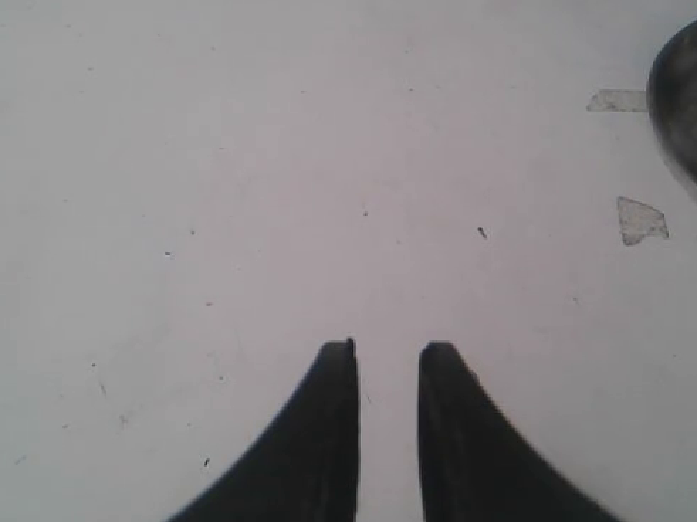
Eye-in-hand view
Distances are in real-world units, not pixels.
The vector from the spot at [345, 203] to the spot at [131, 71] has a length of 0.179 meters.
The vector from the spot at [54, 487] to the spot at [14, 383] has a length of 0.050 meters.
The vector from the spot at [433, 244] to the spot at [53, 465] has a length of 0.171 meters.
The difference in camera distance, the spot at [345, 203] minus the spot at [53, 465], is 0.076 meters.
Looking at the spot at [131, 71] and the spot at [54, 487], the one further back is the spot at [131, 71].
The estimated depth of the spot at [462, 141] from the camera is 0.360 meters.
